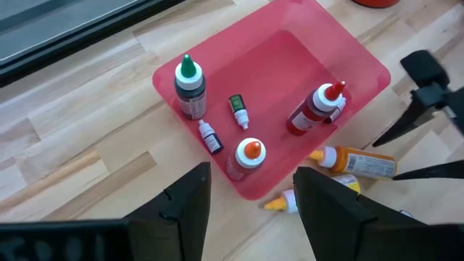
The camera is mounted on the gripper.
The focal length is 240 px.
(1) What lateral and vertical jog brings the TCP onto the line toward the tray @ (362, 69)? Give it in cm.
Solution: right 17.1 centimetres, up 2.7 centimetres
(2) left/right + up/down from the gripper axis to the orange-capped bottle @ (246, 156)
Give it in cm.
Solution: right 0.2 centimetres, down 4.1 centimetres
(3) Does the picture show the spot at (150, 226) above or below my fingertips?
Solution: below
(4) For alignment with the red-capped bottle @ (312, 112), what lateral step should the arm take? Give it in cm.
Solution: right 7.6 centimetres
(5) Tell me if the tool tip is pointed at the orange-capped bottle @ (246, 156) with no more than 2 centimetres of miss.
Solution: no
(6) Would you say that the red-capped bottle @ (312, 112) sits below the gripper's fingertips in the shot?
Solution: no
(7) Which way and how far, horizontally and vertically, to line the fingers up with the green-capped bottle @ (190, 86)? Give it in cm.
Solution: left 5.5 centimetres, up 1.8 centimetres
